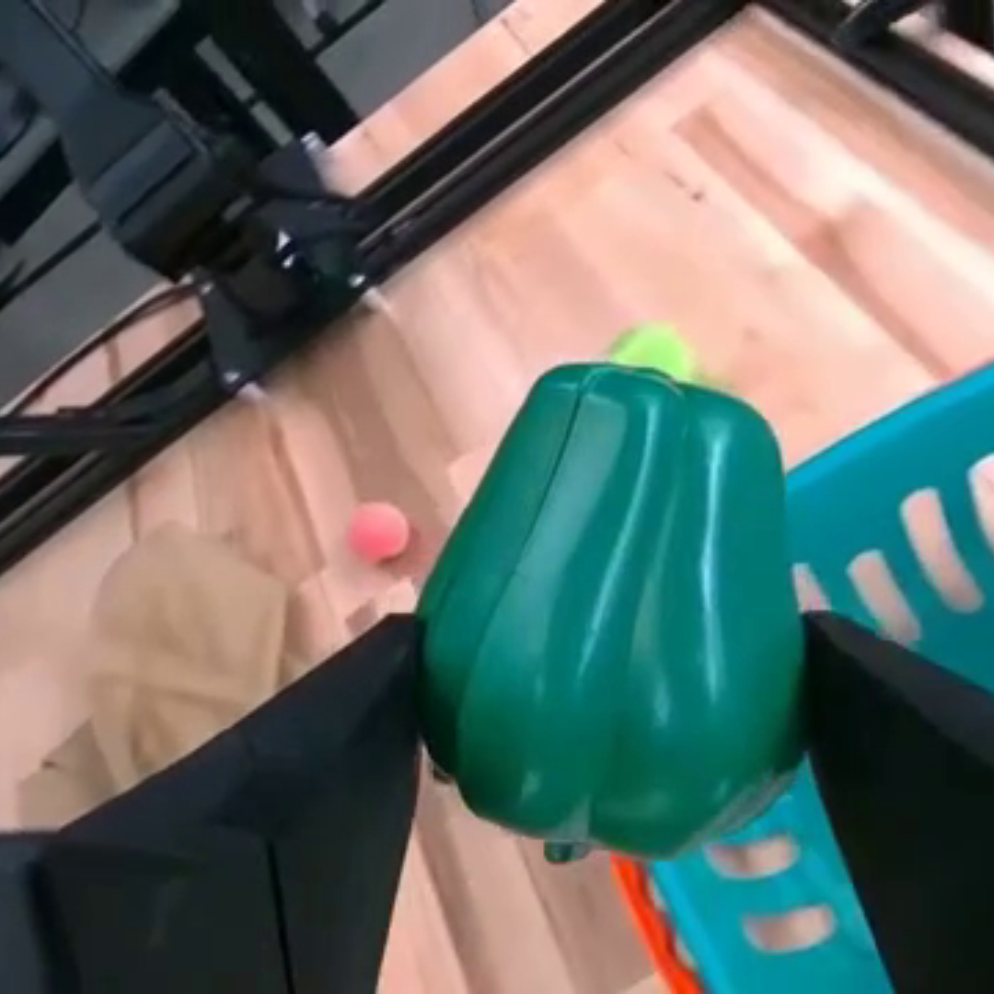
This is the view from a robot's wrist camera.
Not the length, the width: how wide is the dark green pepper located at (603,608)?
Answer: 42 mm
